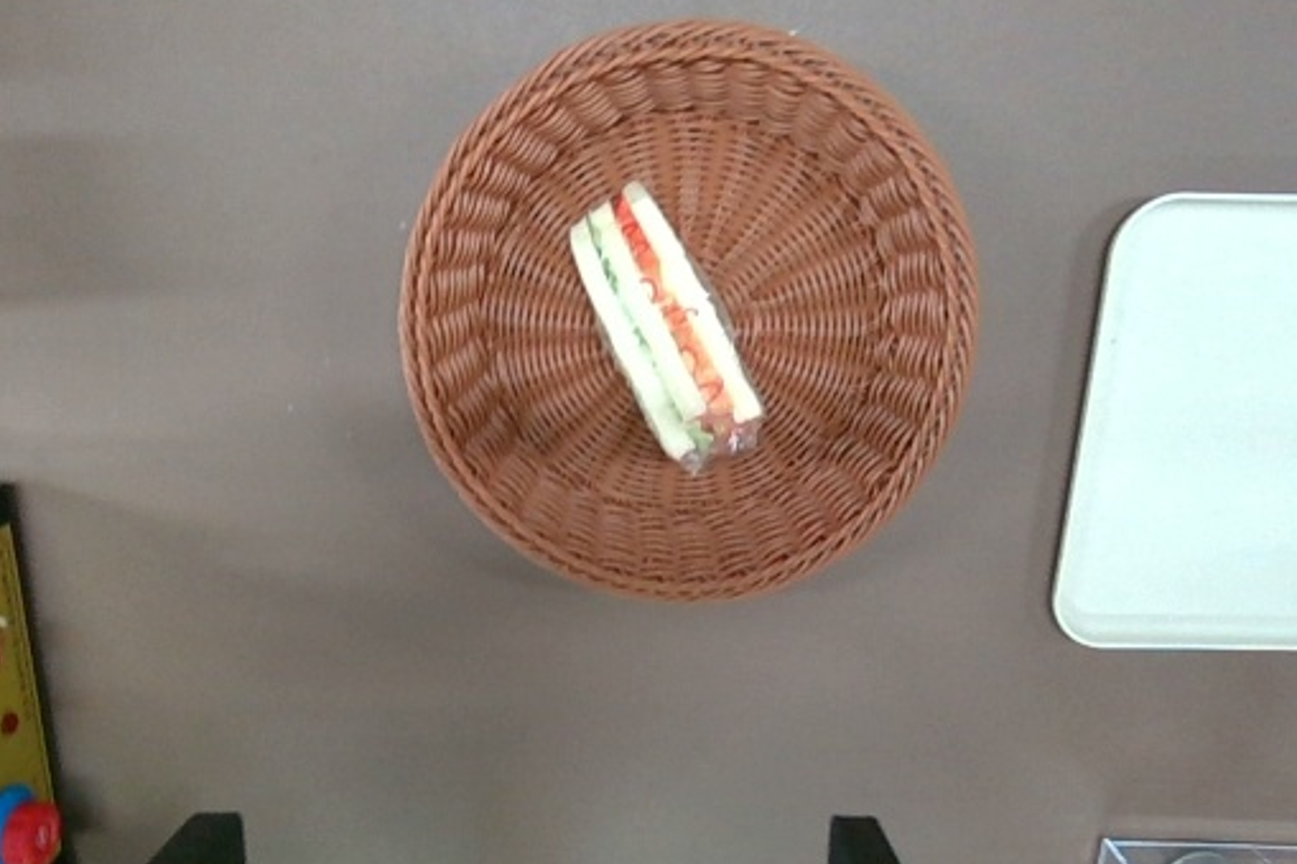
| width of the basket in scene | 0.289 meters |
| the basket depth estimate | 0.518 meters |
